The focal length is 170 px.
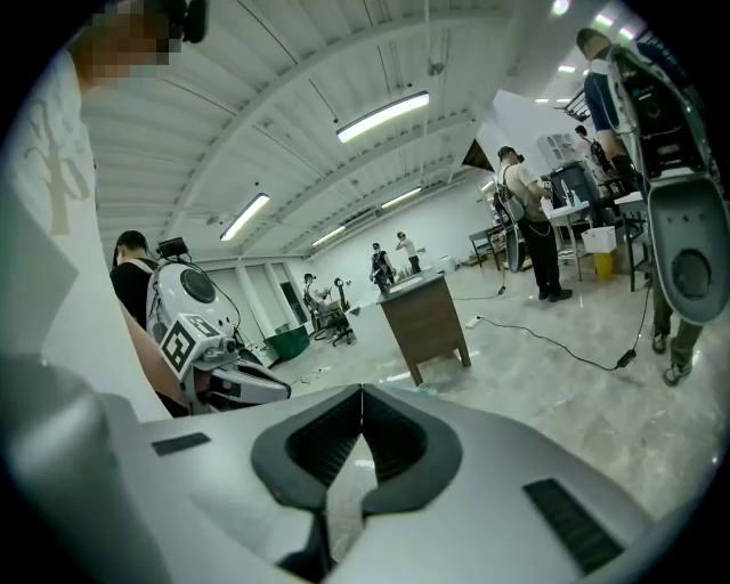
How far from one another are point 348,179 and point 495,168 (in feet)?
8.931

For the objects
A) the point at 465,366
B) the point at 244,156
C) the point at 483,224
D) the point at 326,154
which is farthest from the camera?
the point at 483,224

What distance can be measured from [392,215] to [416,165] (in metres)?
1.397

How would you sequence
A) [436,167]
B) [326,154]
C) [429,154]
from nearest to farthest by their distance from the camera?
[326,154], [429,154], [436,167]

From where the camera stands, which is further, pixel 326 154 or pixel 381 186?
pixel 381 186

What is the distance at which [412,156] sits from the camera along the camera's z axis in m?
2.797

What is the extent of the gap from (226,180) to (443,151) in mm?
3985

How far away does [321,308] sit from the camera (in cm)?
311.9

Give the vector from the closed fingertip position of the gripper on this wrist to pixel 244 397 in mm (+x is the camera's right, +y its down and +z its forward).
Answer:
(-143, 66, 62)

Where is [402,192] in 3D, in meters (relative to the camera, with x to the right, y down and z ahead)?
(0.899, -2.811, 4.009)

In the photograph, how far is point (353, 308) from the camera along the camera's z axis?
2.551 metres

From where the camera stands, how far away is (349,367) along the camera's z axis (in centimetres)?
205.5

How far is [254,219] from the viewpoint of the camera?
2661 millimetres

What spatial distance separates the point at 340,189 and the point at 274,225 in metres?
1.520

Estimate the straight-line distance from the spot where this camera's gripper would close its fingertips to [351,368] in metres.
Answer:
2.043

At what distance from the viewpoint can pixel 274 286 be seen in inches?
171.19

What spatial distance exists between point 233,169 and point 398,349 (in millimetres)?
2972

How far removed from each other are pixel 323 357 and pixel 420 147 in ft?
13.856

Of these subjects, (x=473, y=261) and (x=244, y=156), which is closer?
(x=244, y=156)

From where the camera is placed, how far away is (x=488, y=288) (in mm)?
2334

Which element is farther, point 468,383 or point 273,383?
point 468,383

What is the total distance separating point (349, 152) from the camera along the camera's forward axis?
219.9cm

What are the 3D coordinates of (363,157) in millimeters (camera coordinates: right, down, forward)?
(-68, -2347, 2371)

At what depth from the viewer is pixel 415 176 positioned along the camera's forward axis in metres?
3.522

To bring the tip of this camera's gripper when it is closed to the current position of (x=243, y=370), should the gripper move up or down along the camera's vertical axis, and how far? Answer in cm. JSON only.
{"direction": "down", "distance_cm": 5.1}

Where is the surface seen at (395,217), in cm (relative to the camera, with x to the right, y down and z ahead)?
(75.0, -224.4, 436.0)

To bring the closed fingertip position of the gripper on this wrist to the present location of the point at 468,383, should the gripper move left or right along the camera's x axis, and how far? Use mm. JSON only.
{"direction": "right", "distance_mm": 690}
